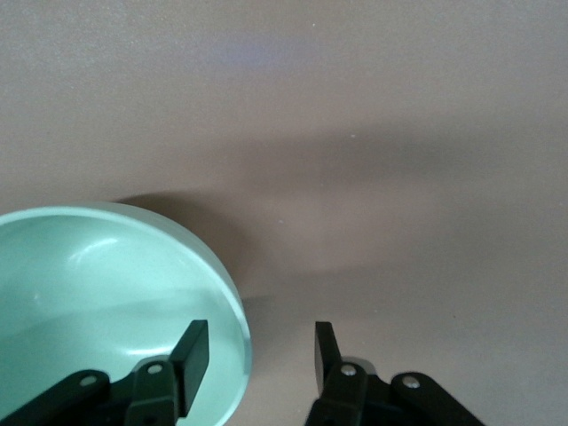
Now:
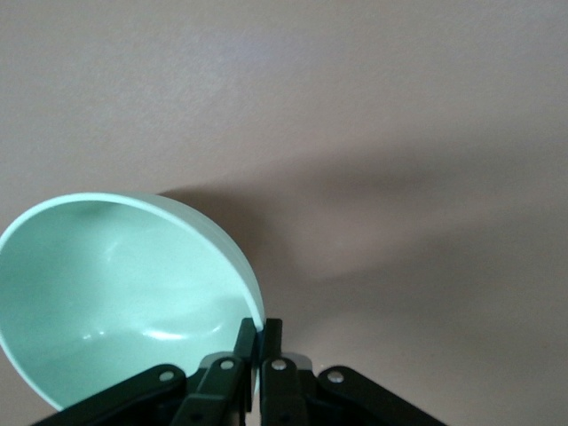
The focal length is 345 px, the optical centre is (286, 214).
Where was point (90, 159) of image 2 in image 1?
out of view
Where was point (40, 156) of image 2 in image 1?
out of view
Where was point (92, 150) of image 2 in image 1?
out of view
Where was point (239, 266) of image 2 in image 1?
moved
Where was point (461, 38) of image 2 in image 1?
out of view
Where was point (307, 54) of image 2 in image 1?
out of view
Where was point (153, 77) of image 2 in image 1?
out of view
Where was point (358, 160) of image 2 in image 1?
out of view
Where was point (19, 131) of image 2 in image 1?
out of view
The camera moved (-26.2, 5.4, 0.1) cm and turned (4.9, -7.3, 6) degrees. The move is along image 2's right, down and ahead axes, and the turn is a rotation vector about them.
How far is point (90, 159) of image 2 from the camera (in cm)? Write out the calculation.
Same point in image 1: out of view, so can't triangulate
Depth by eye ~ 19.8 cm
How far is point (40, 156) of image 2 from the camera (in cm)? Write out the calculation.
Same point in image 1: out of view, so can't triangulate
Depth by eye ~ 19.9 cm
